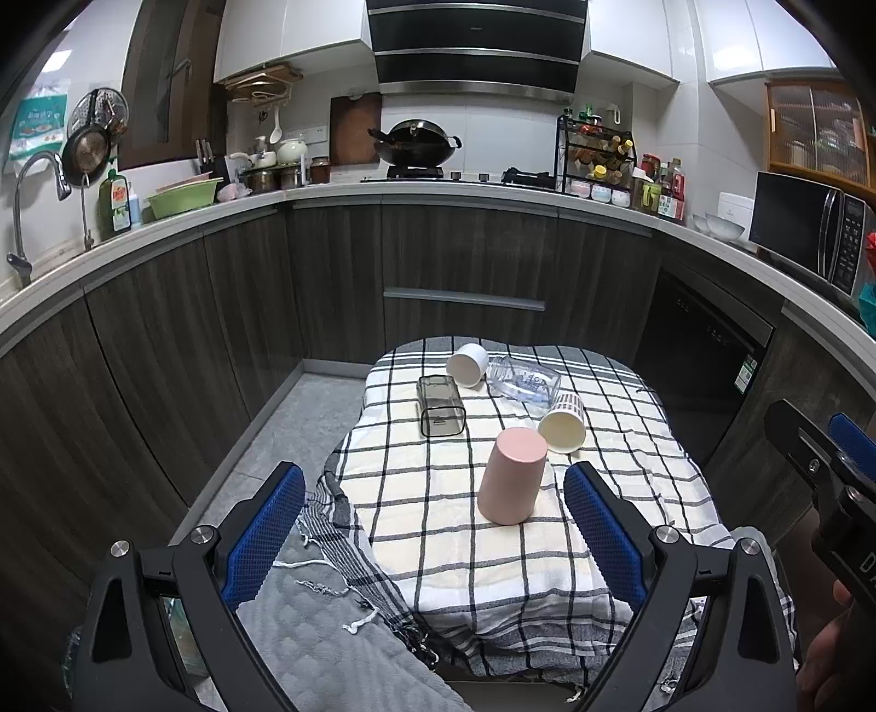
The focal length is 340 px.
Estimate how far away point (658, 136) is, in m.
1.01
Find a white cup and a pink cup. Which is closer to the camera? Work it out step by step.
White cup: pixel (470, 362), depth ≈ 59.8 cm
Pink cup: pixel (515, 465), depth ≈ 33.5 cm
Depths: 33.5 < 59.8
Answer: pink cup
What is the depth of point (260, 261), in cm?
101.2
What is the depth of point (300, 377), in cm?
146.6
